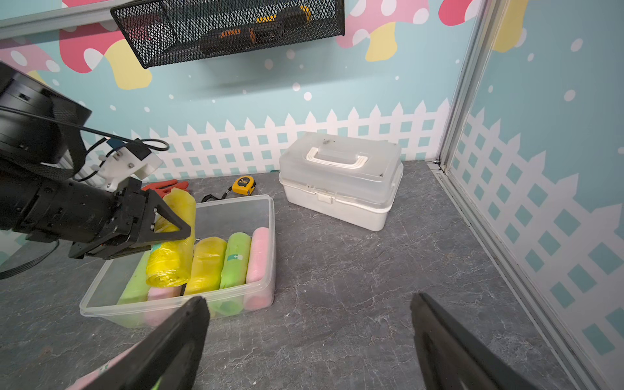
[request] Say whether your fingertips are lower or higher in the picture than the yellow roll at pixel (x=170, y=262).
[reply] Lower
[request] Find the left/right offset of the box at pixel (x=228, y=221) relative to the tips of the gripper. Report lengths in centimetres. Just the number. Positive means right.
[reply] -18.3
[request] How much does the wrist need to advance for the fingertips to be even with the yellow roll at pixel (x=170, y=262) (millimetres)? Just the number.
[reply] 154
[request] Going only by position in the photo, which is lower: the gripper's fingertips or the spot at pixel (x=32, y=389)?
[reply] The spot at pixel (x=32, y=389)
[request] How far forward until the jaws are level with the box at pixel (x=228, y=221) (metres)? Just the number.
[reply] 0.351
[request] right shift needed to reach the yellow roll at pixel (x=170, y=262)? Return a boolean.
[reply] False
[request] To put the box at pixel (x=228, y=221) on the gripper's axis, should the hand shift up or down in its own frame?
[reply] down
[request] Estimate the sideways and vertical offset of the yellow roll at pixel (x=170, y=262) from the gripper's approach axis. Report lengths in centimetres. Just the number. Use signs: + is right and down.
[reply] [-18.3, 12.1]
